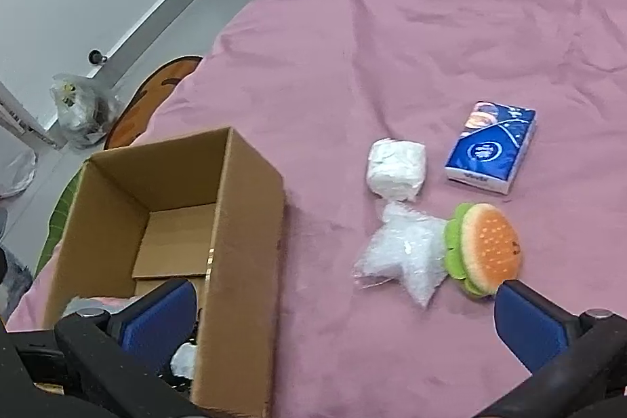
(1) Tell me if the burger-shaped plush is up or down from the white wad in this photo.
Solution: down
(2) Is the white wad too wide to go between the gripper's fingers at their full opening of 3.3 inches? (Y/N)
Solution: N
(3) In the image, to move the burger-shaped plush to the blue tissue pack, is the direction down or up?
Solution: up
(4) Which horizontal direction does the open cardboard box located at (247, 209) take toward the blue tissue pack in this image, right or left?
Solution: right
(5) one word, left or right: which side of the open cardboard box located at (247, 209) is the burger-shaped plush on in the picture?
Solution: right
